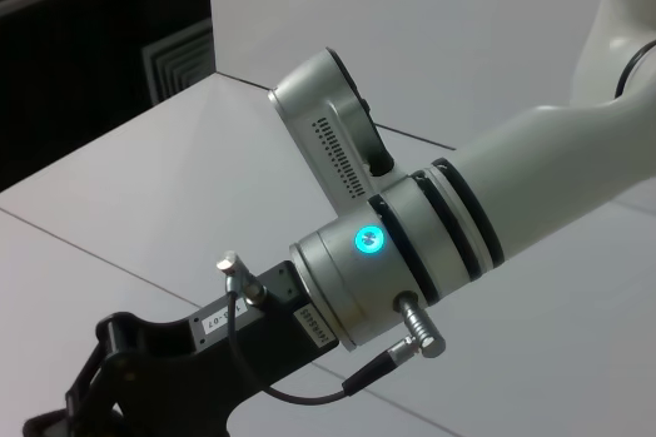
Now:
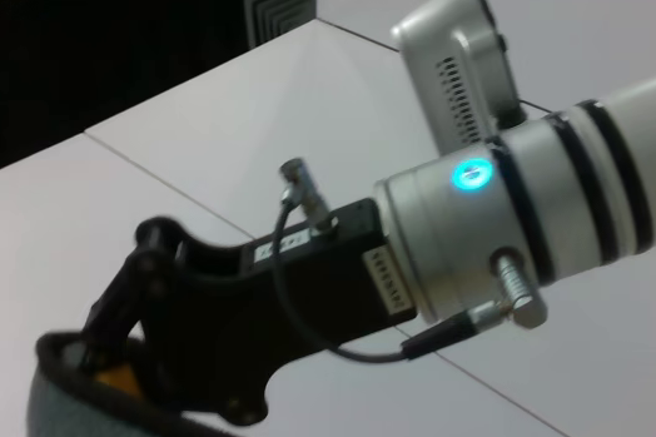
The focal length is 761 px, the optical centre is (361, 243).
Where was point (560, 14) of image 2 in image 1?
[442, 56]
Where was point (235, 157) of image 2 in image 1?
[147, 214]
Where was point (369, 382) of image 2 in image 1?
[297, 420]
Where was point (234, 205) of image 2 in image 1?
[150, 262]
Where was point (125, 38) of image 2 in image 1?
[23, 102]
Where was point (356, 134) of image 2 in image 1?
[264, 182]
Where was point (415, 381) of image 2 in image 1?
[340, 413]
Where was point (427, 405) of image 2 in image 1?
[354, 434]
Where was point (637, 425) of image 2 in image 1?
[548, 429]
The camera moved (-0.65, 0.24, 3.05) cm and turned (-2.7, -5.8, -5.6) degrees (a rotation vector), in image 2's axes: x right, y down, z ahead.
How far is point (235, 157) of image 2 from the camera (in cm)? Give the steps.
Match in image 1: (147, 214)
Lens distortion: small
With the camera's turn undone = (147, 214) rotated by (2.7, 5.8, 5.6) degrees = (233, 162)
Disparity in y = 162 - 157 = 5 px, too small to triangulate
Estimated depth ≈ 74.4 cm
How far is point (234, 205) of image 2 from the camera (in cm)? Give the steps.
Match in image 1: (150, 262)
Lens distortion: small
With the camera's turn undone = (150, 262) rotated by (2.7, 5.8, 5.6) degrees = (232, 210)
Disparity in y = 210 - 205 = 5 px, too small to triangulate
Estimated depth ≈ 69.4 cm
